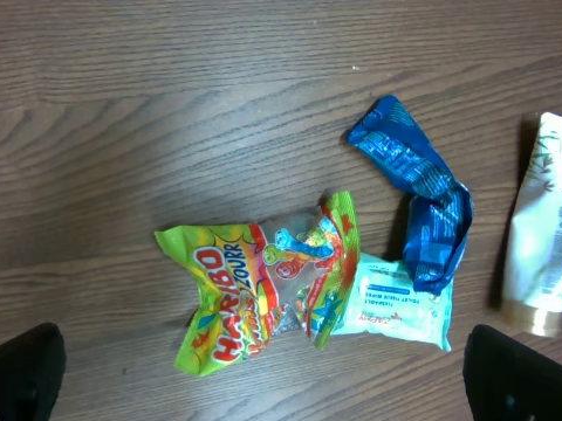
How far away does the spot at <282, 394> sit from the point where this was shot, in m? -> The depth is 0.367 metres.
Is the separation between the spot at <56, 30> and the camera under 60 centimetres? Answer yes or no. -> Yes
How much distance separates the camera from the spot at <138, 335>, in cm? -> Roughly 32.5 centimetres.
